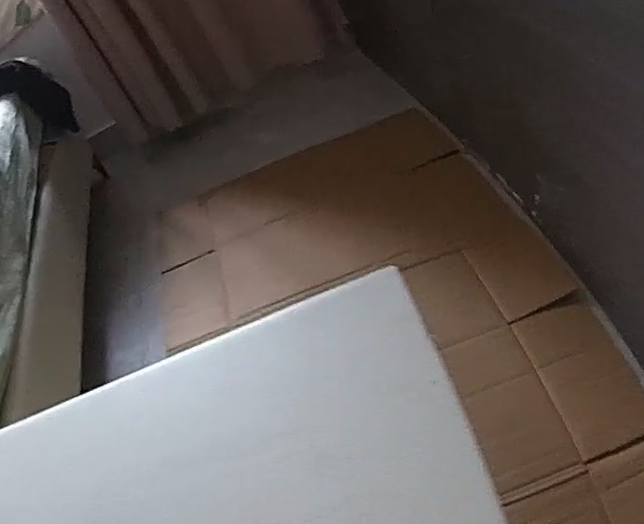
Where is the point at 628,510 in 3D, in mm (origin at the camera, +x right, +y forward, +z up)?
(391, 586, -266)

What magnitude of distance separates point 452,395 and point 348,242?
821mm

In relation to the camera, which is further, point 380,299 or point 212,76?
point 212,76

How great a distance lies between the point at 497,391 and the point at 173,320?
0.61 metres

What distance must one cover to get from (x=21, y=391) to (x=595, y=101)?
0.81 meters

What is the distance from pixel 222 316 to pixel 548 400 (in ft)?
1.93

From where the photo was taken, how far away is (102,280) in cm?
124.5

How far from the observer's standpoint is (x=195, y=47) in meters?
1.50

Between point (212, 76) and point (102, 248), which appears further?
point (212, 76)

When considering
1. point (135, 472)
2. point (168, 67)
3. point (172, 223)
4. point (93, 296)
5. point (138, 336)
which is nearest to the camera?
point (135, 472)

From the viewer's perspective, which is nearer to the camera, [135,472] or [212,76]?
[135,472]

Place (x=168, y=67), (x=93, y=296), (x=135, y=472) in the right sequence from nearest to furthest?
1. (x=135, y=472)
2. (x=93, y=296)
3. (x=168, y=67)

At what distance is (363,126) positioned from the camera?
1367 mm

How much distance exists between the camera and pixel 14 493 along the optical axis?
0.30 metres

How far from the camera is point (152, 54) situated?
145.7 centimetres

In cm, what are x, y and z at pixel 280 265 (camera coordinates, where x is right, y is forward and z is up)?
(-7.7, 108.5, -0.6)

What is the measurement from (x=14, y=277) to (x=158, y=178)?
744mm

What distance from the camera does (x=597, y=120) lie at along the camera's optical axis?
2.081 ft

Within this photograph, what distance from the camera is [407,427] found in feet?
0.84

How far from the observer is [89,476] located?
29.1cm

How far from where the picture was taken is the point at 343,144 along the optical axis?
133.2cm

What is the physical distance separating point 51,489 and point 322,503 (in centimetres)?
17.0

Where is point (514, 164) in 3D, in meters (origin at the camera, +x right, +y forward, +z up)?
(0.337, 0.960, 0.182)
